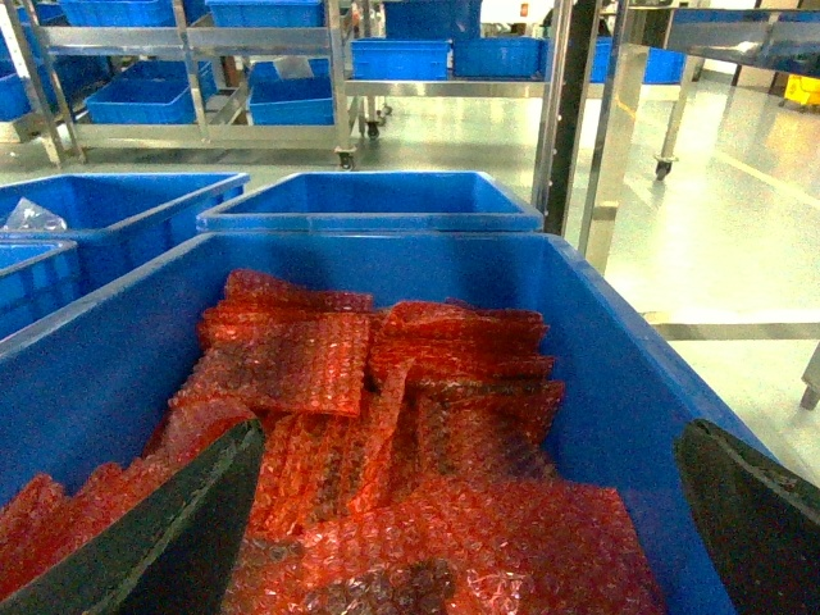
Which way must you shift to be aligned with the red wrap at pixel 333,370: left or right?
Left.
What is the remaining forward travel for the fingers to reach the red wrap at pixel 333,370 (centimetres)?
About 23 centimetres.
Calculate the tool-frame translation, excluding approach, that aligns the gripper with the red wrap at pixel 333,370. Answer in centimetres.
Left by 8 centimetres, down by 15 centimetres.
